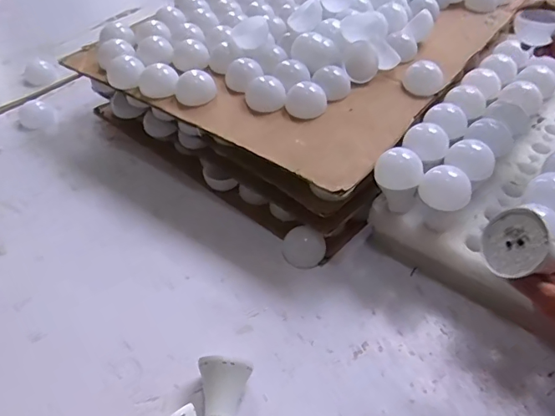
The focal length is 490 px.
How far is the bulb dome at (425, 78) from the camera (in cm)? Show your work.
Opposite edges: (401, 79), (444, 79)
Physical span ≈ 7.1 cm
Span in the image = 444 − 401 = 43 px
Depth = focal length × physical span ÷ span in the image = 490 × 7.1 ÷ 43 = 80.9 cm
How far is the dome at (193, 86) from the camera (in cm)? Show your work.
Opposite edges: (175, 88), (216, 88)
Physical span ≈ 6.8 cm
Span in the image = 216 − 175 = 41 px
Depth = focal length × physical span ÷ span in the image = 490 × 6.8 ÷ 41 = 81.3 cm
